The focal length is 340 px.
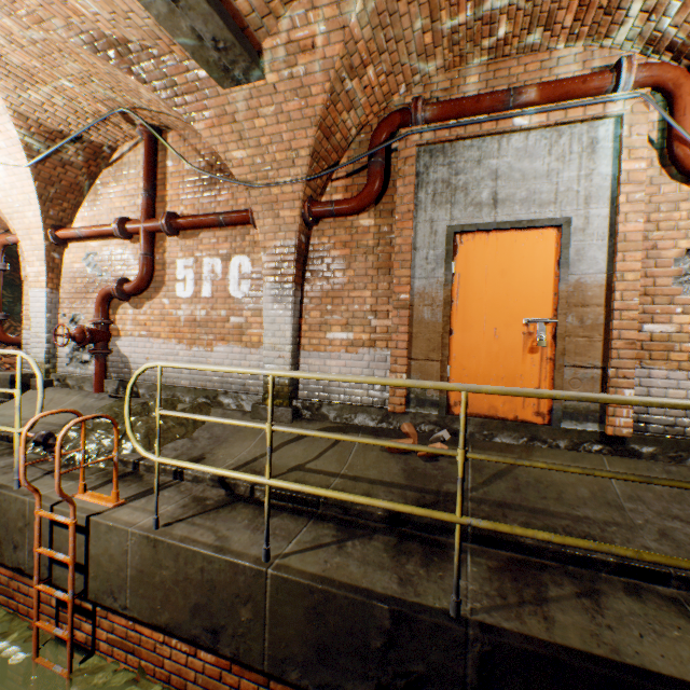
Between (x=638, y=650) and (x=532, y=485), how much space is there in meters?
1.51

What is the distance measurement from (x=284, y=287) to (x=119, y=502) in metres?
2.92

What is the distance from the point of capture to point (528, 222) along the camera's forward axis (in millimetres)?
3719

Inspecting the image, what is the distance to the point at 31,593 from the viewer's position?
3.22 m

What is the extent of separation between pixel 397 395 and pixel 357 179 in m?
2.81

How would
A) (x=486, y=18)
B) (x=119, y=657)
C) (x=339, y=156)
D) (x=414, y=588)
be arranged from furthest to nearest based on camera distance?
1. (x=339, y=156)
2. (x=486, y=18)
3. (x=119, y=657)
4. (x=414, y=588)

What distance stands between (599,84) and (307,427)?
4.83m

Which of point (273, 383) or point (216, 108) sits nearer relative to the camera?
point (273, 383)

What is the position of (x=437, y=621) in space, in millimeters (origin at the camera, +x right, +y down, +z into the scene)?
(515, 1544, 1926)

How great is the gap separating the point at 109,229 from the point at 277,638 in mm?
6233

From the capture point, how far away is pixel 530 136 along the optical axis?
3.73 metres

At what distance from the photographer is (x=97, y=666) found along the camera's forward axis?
2.82m

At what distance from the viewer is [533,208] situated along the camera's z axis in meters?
3.73

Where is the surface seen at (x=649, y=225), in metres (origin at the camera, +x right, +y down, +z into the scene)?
(3.06, -1.20, 3.46)

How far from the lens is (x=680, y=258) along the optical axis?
3.38 m

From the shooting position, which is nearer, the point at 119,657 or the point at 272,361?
the point at 119,657

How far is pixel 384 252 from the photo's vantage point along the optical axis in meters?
4.37

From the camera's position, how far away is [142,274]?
548 centimetres

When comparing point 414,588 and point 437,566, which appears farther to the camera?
point 437,566

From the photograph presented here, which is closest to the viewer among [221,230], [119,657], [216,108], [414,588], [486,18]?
[414,588]

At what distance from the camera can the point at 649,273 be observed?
11.4 ft

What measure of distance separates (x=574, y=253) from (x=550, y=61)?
213 centimetres

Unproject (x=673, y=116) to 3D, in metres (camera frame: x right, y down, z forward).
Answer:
(3.11, -2.16, 3.27)
